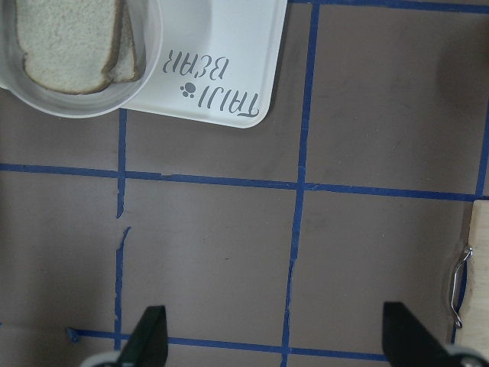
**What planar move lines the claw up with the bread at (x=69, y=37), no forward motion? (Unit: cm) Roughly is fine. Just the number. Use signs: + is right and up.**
(-21, +20)

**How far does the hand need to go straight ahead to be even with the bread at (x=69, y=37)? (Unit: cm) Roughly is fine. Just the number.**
26

